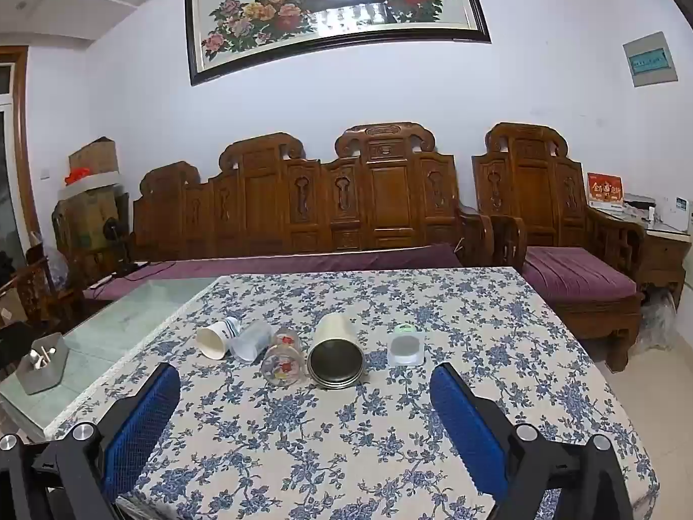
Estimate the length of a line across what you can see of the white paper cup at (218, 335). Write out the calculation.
Real size ≈ 6.3 cm
Opposite edges: (213, 323), (225, 353)
Size in pixels = √((225 - 213)² + (353 - 323)²) = 32 px
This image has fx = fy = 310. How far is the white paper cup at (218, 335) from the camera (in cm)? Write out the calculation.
Depth = focal length × real size / size in pixels = 310 × 6.3 / 32 = 61.0 cm
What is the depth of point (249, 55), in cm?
145.9
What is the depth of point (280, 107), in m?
1.547
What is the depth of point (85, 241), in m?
1.707
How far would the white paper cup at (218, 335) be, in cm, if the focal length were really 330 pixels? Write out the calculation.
Depth = focal length × real size / size in pixels = 330 × 6.3 / 32 = 65.0 cm
